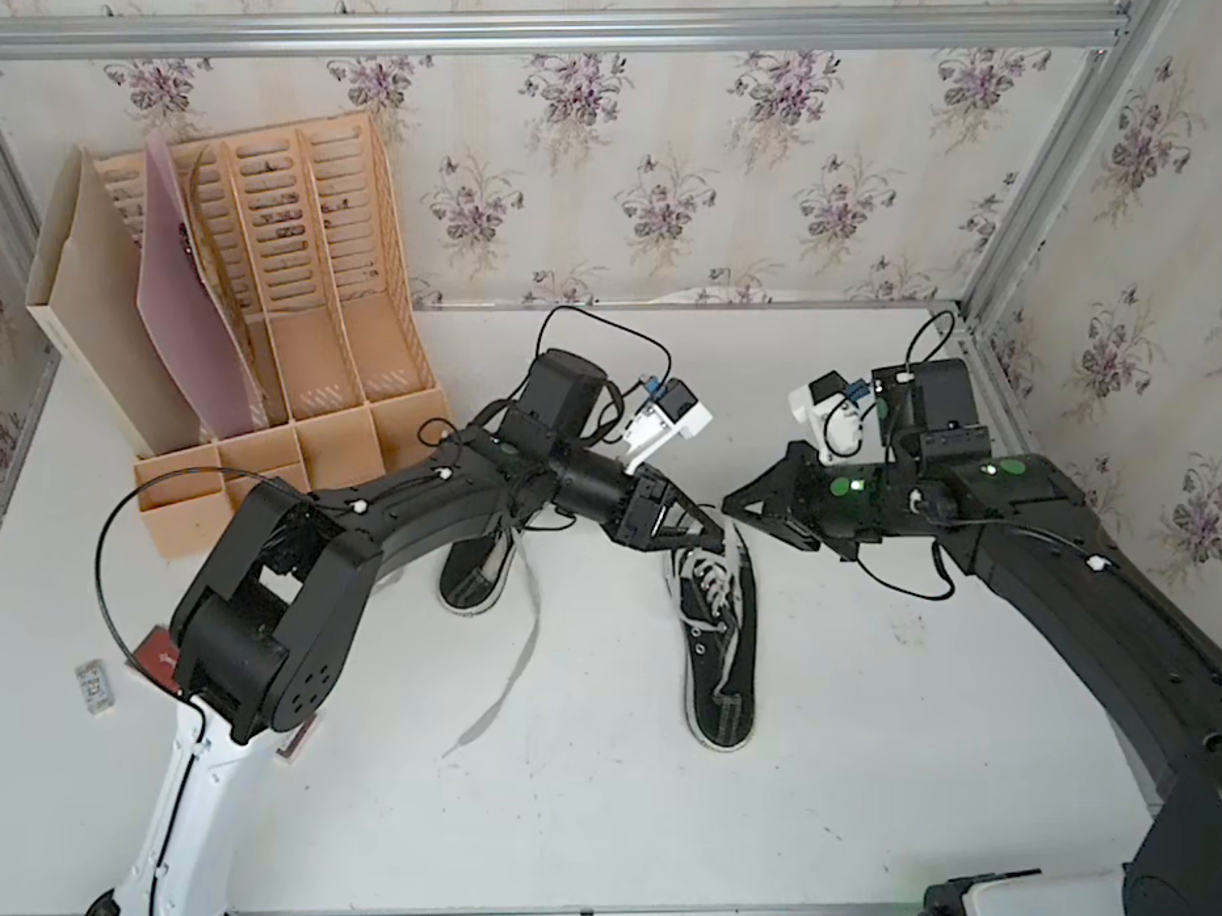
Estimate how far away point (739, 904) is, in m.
0.802
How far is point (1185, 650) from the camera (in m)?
0.482
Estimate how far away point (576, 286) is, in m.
1.259
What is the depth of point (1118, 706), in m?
0.498
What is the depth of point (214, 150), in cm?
100.9
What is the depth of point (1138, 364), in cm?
99.9
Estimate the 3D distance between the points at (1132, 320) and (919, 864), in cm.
60.2
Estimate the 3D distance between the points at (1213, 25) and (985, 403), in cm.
45.4
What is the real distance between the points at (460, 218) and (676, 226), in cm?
27.0
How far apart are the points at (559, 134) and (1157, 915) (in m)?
0.871
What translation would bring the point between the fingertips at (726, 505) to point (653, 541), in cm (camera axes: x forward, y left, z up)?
-2.1, 6.8, -2.8
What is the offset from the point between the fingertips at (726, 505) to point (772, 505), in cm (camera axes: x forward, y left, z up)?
-9.6, -1.2, 1.1
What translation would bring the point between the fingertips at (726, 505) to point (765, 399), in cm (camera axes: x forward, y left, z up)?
-1.4, -3.0, 9.3
